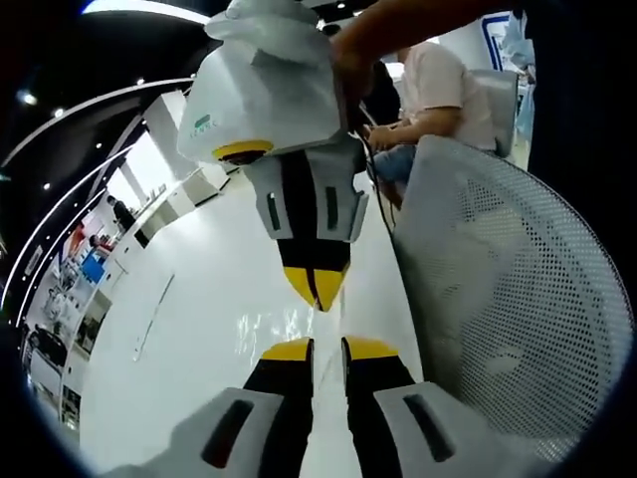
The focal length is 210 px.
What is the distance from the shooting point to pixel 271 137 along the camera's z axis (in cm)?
7.0

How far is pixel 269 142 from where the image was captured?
73mm

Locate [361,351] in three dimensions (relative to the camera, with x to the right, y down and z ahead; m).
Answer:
(0.018, 0.054, 0.091)

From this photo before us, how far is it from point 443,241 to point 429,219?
0.037 m

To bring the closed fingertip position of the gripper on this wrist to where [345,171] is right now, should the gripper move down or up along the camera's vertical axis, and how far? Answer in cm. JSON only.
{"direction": "up", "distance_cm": 8.9}

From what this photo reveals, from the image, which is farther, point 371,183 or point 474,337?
point 371,183

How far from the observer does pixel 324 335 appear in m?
0.239

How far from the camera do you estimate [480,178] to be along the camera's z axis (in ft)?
0.482

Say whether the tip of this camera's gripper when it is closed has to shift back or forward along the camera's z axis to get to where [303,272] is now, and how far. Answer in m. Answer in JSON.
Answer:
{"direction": "forward", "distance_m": 0.037}

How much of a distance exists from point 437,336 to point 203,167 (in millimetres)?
4465

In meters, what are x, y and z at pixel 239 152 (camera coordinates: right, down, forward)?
(-0.032, -0.033, 0.071)

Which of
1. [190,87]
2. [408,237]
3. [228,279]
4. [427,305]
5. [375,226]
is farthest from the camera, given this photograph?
[190,87]

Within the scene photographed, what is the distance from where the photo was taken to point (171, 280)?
489 mm

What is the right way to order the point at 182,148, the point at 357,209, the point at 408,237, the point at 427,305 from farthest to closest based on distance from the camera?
the point at 408,237, the point at 427,305, the point at 357,209, the point at 182,148

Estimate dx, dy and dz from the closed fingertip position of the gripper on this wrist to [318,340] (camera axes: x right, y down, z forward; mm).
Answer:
(-3, 72, 112)

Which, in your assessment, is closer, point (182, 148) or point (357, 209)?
point (182, 148)

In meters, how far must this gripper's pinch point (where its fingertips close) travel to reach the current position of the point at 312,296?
0.045

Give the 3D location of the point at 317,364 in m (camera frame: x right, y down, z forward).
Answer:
(-0.008, 0.145, 0.212)

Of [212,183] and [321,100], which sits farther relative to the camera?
[212,183]

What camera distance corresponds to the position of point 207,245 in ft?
1.792

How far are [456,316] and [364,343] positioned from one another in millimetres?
129

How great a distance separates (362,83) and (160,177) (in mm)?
5812

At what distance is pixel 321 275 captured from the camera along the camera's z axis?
0.511 feet

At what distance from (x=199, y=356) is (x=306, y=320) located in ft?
0.670

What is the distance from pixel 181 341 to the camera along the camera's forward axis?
0.995 feet

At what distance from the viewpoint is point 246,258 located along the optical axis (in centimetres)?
42.3

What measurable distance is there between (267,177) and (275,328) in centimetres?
21.5
